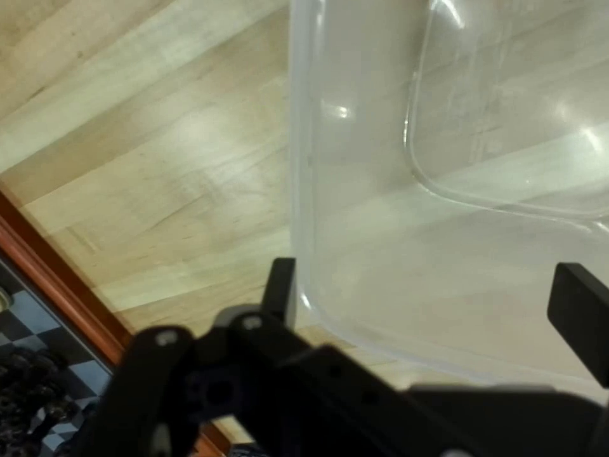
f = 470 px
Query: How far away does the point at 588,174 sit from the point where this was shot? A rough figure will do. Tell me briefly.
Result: About 0.21 meters from the camera.
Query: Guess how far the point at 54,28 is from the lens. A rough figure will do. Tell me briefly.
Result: Around 0.26 meters.
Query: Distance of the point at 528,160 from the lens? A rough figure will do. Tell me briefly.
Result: Somewhere near 0.22 meters.
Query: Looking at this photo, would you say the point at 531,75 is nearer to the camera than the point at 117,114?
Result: Yes.
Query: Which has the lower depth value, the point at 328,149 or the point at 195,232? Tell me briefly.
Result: The point at 328,149 is closer to the camera.
